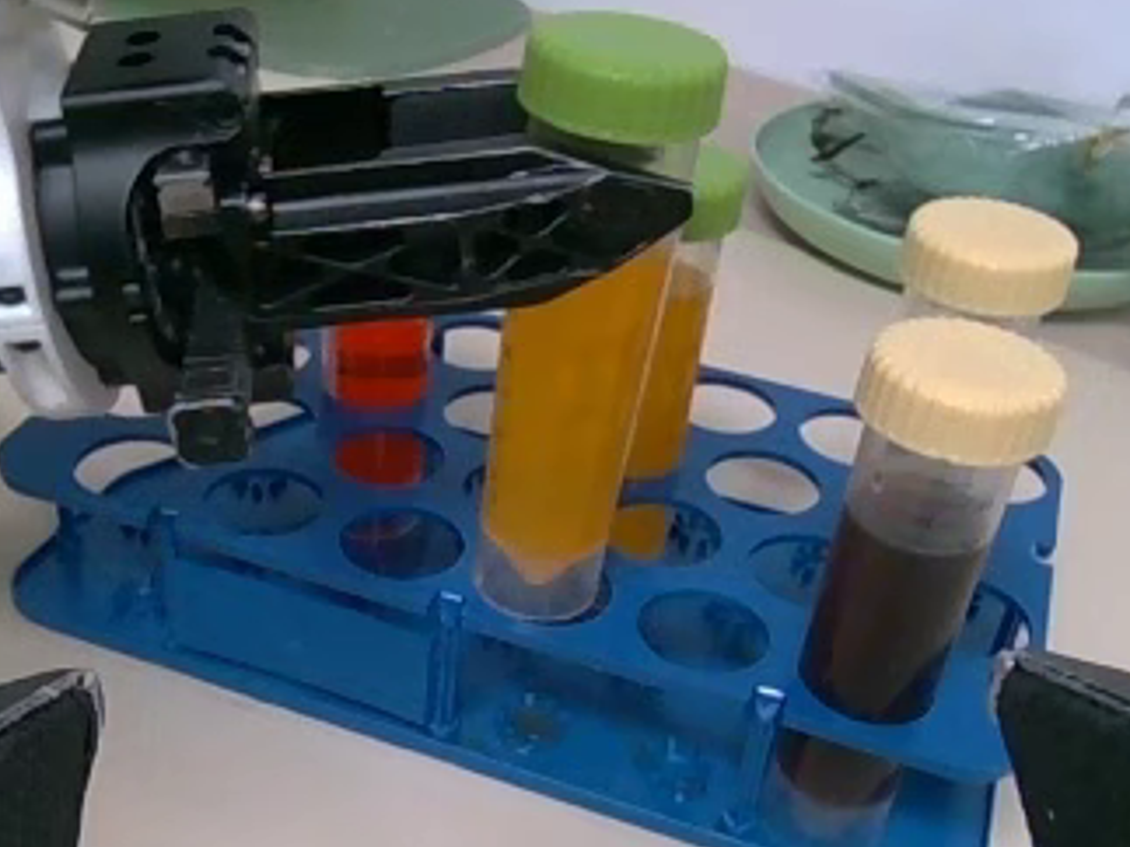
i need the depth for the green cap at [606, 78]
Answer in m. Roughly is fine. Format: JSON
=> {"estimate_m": 0.21}
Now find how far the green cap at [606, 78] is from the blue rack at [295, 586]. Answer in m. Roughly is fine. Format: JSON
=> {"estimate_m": 0.13}
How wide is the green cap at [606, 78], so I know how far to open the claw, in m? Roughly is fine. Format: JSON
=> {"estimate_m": 0.03}
